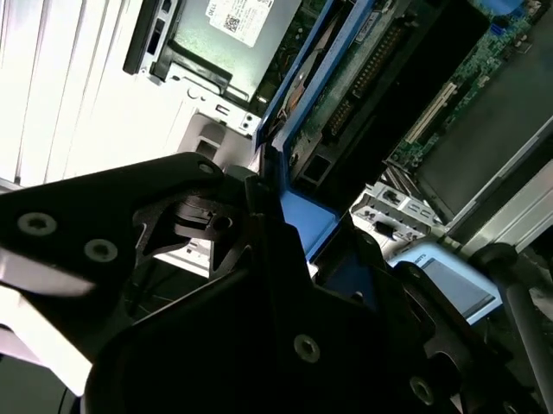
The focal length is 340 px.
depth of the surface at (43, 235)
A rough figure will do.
approximately 6 cm

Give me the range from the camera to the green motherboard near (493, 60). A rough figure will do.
approximately 40 cm

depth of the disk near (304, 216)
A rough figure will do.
approximately 13 cm

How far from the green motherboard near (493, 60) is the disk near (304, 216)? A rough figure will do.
approximately 41 cm

